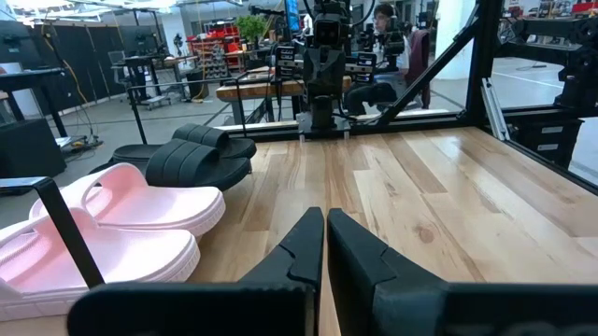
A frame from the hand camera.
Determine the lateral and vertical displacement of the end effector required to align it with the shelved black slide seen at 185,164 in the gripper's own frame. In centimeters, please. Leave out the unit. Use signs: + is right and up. [-16.7, -7.6]
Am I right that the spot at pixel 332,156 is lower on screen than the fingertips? no
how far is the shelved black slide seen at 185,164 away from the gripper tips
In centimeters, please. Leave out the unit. 34.3
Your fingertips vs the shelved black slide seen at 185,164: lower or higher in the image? lower
